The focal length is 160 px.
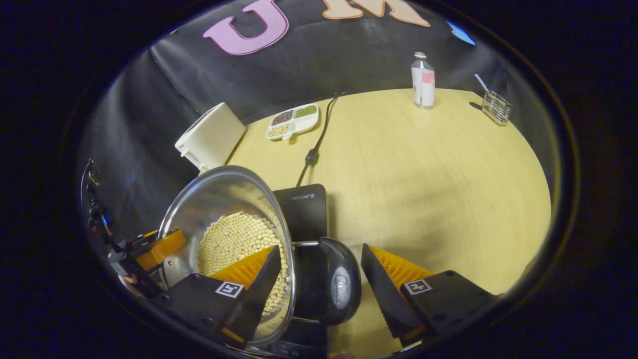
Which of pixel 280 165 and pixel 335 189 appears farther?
pixel 280 165

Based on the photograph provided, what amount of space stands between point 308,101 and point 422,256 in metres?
0.573

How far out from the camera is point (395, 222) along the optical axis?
0.197 metres

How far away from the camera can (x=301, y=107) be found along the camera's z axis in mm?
436

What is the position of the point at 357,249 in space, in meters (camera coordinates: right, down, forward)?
(0.049, 0.097, 0.191)

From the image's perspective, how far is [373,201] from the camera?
22.6 centimetres

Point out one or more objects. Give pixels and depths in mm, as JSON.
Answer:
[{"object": "induction cooktop", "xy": [305, 209], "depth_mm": 184}]

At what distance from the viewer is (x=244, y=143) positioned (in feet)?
1.410

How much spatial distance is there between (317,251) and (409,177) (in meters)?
0.188

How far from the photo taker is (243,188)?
0.192 metres

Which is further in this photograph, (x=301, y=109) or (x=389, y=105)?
(x=301, y=109)

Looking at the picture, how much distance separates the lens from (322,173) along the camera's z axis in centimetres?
28.4

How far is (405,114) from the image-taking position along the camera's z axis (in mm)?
324

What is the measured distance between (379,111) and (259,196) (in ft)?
1.204

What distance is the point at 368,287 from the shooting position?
150 mm

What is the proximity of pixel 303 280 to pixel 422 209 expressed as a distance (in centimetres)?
18.7

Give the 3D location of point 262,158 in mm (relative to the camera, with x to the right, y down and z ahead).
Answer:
(-135, -69, 355)

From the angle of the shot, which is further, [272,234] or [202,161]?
[202,161]
